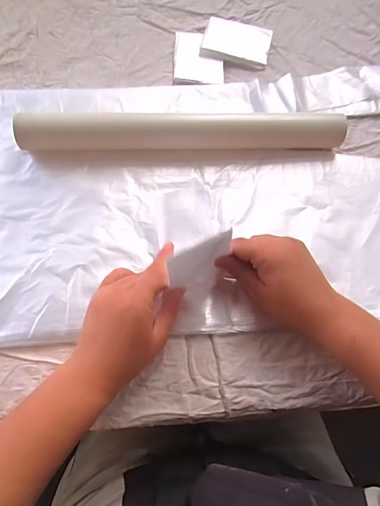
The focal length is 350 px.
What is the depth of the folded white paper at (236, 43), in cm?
46.9
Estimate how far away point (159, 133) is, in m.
0.38
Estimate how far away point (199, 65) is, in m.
0.45
